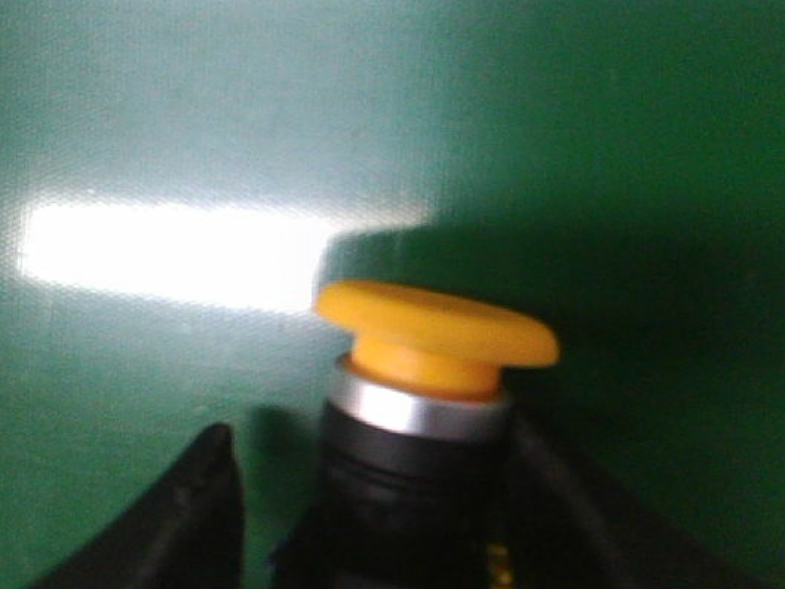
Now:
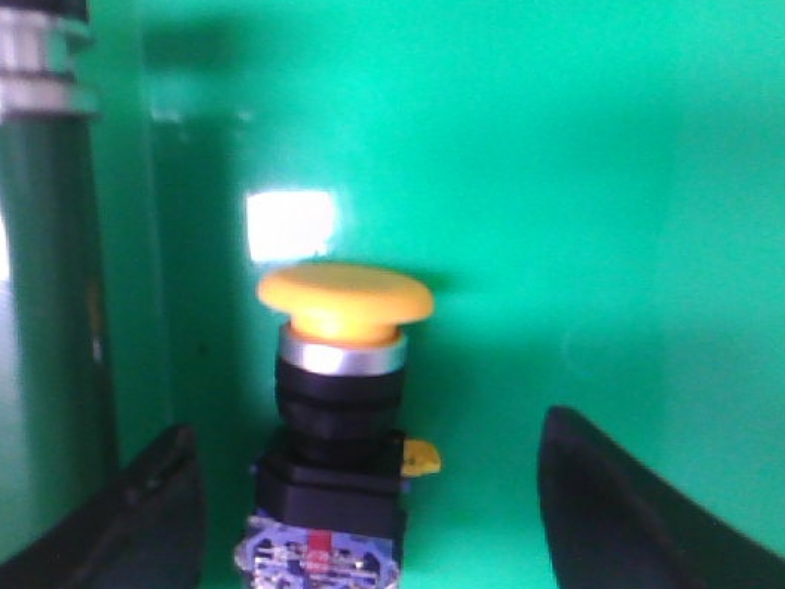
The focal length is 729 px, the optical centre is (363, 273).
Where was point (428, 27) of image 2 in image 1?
out of view
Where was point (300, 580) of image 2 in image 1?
out of view
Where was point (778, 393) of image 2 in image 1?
out of view
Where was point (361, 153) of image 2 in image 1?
out of view
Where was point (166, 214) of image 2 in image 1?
out of view
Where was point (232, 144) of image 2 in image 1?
out of view
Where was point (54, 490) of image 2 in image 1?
out of view
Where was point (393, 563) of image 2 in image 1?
out of view
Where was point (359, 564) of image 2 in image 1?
out of view
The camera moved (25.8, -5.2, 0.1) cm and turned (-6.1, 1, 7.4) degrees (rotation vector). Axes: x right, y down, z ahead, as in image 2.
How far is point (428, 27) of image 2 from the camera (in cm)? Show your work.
In image 1: out of view, so can't triangulate
Depth ≈ 17.4 cm
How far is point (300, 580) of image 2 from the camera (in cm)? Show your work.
In image 1: out of view, so can't triangulate
Depth ≈ 16.0 cm
